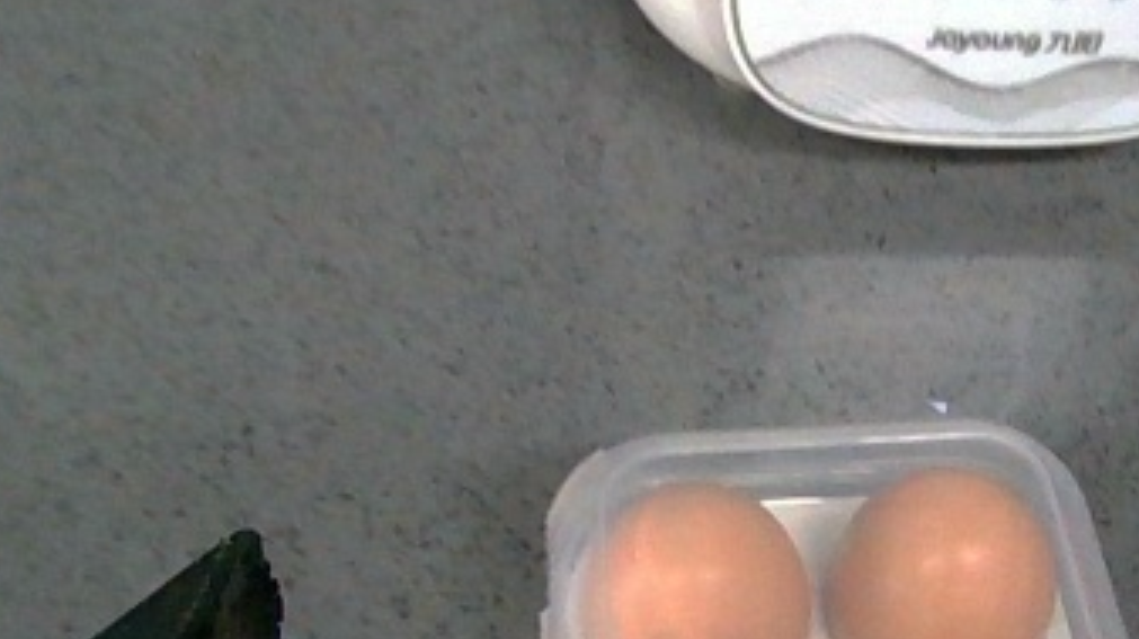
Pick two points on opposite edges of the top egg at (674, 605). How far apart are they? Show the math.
Physical size ≈ 3.9 cm
Edge pixels: (589, 605), (809, 605)
Size in the image = 809 - 589 = 220 px
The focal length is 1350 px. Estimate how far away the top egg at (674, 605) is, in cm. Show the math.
Depth = focal length × physical size / size in the image = 1350 × 3.9 / 220 = 23.9 cm
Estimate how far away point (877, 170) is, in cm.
39.7
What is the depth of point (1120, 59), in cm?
35.7
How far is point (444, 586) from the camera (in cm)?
29.7
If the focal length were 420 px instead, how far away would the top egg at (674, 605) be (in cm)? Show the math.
Depth = focal length × physical size / size in the image = 420 × 3.9 / 220 = 7.4 cm
